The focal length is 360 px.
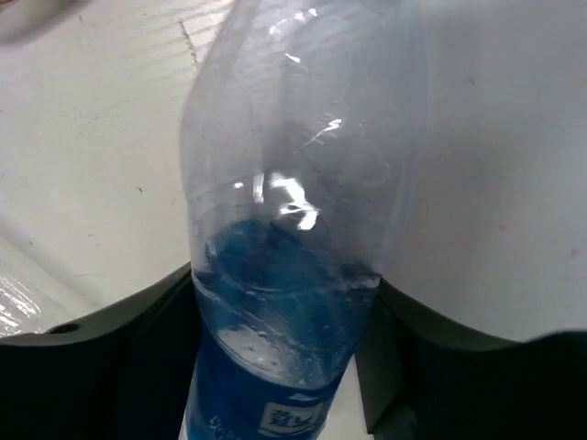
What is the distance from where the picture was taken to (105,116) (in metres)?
0.142

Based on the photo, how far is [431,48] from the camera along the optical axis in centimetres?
10.7

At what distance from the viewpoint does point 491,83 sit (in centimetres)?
10.8

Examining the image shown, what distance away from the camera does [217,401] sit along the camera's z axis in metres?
0.109

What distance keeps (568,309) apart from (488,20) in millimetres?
110

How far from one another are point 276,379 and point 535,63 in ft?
0.386

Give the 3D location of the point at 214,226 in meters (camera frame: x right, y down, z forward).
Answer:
(-0.033, 0.001, 0.151)

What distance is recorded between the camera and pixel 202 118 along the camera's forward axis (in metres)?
0.133

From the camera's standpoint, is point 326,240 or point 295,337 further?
point 326,240

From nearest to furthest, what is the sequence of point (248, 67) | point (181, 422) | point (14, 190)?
point (181, 422) → point (248, 67) → point (14, 190)

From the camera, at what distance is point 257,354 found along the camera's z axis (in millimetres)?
102

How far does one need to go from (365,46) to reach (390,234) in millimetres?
66

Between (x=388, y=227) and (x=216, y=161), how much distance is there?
2.76 inches

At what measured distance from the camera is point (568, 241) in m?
0.125

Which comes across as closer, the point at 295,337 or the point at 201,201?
the point at 295,337

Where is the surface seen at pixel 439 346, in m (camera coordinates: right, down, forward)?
(0.025, 0.021, 0.060)

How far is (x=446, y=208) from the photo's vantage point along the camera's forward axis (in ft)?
0.422

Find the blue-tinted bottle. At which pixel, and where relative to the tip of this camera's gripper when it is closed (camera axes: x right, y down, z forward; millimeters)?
(303,183), offset (10, -32, -17)
